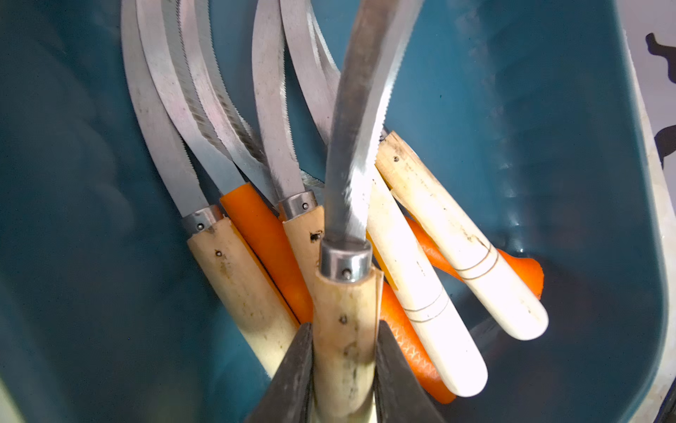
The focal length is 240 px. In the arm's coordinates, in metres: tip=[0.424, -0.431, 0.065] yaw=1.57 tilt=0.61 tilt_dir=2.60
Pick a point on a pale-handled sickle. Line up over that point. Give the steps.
Pale-handled sickle: at (345, 315)
Going straight down, the gripper lands at: (340, 336)
Offset right in the image ≈ -0.010 m, ignoring height (the point only appears right of the landing spot because of the viewpoint)
Offset up in the image ≈ 0.021 m
Image right, in the arm's axes = (cos(yaw), sin(yaw)) = (cos(1.57), sin(1.57)) = (0.001, 1.000)
Image up, in the arm's axes = (-sin(yaw), cos(yaw)) = (-1.000, 0.001)
Move = offset right × image right + offset up × image up = -0.010 × (0.001, 1.000) + 0.021 × (-1.000, 0.001) = (-0.021, -0.010) m
New position = tip + move = (0.424, -0.431) + (-0.021, -0.010) = (0.403, -0.441) m
Length of the move = √((-0.021)² + (-0.010)²) = 0.023 m
Lined up to begin with (within 0.02 m)? 0.023 ≥ 0.02, so no
